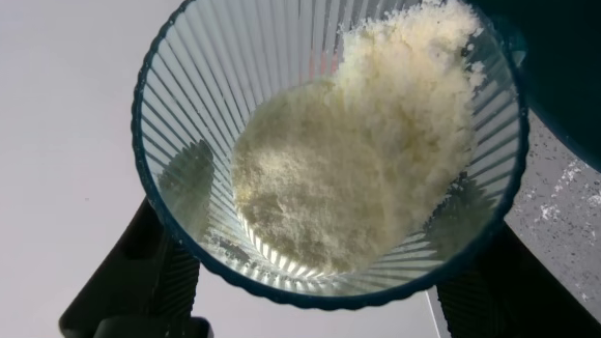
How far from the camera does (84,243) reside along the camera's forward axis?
40.2 cm

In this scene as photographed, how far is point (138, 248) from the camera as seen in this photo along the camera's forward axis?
0.082m

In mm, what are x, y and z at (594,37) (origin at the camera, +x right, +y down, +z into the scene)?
(119, -53, 142)

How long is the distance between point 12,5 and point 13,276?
0.311m

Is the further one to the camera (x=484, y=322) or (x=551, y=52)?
(x=551, y=52)

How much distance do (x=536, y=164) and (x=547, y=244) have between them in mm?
80

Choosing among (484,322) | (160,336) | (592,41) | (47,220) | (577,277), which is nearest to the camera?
(160,336)

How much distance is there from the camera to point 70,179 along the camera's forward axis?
1.241 ft

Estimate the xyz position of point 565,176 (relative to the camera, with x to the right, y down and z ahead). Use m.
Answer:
(0.182, 0.005, 0.240)

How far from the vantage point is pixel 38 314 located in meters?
0.407

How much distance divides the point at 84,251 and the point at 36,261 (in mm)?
54

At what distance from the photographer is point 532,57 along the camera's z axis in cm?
14.6

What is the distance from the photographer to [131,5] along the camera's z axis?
1.159ft

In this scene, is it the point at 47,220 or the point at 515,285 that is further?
the point at 47,220

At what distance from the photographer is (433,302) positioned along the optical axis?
0.663 meters

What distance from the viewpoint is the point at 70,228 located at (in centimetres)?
39.3

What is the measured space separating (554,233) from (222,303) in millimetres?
454

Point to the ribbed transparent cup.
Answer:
(216, 101)
